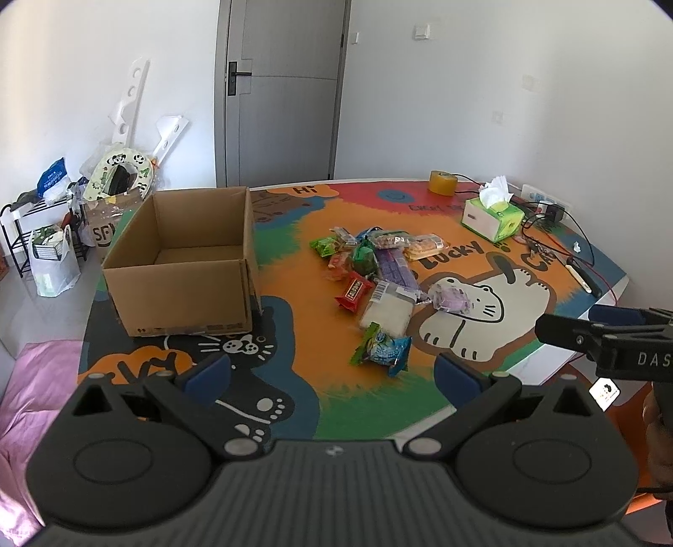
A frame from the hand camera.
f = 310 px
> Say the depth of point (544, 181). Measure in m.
0.863 m.
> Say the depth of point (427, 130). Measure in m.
1.341 m.
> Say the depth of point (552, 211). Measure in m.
0.755 m.
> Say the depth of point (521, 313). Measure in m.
0.421 m.
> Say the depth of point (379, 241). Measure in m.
0.468 m.
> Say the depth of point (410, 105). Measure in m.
1.396 m.
